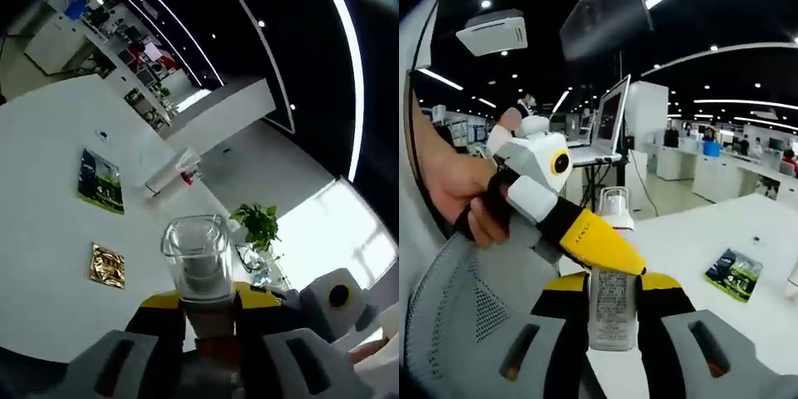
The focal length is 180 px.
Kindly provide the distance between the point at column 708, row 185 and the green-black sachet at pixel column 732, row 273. approx 2.72 m
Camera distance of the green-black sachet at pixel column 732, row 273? Roughly 0.27 m from the viewpoint.
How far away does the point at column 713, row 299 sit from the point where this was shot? 0.22 m, roughly.
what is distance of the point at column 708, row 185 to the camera 2.49 m or so.
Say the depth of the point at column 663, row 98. It's about 4.06 m away.
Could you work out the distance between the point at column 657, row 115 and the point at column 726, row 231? My estimate is 4.59 m.
